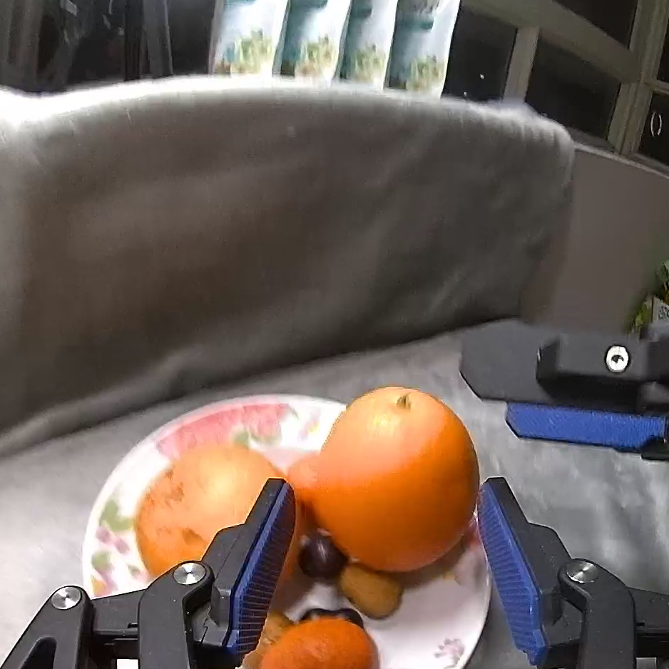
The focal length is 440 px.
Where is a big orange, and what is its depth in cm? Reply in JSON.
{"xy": [397, 478], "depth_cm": 14.7}
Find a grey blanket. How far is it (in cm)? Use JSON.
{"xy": [182, 221], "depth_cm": 20.8}
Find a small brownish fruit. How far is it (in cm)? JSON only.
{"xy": [372, 589], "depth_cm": 16.6}
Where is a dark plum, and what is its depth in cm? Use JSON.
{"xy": [320, 555], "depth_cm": 17.8}
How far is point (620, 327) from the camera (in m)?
0.63
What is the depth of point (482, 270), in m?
0.36
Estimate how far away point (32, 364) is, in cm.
19.2
